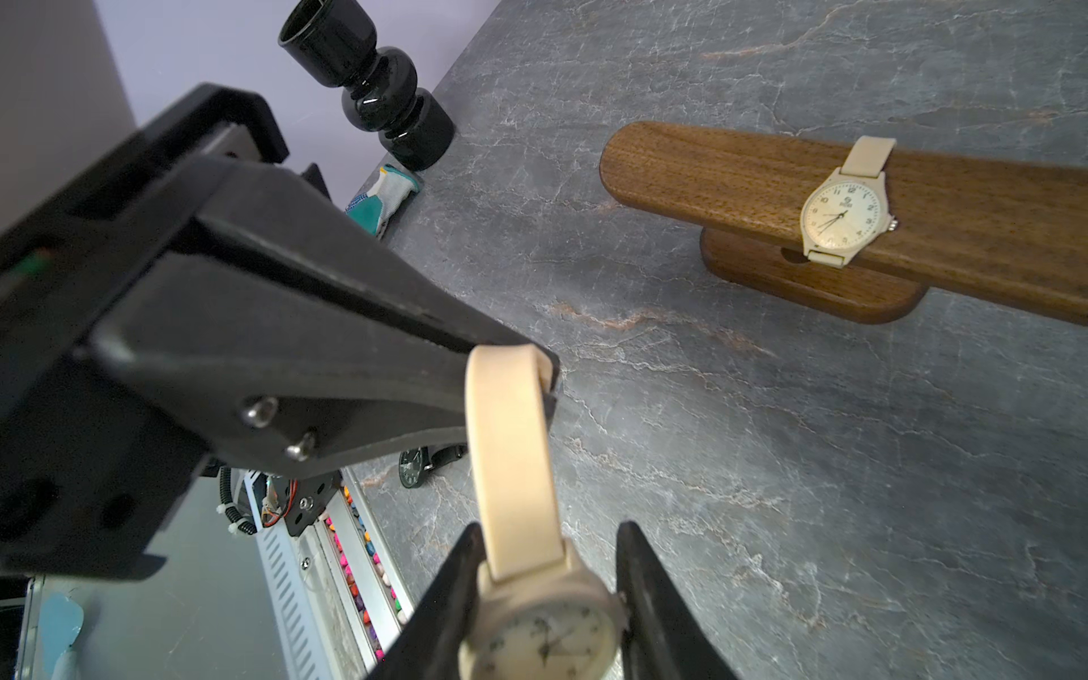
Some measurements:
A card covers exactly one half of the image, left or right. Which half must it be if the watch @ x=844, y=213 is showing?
left
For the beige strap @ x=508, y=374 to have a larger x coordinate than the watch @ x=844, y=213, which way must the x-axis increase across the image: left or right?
left
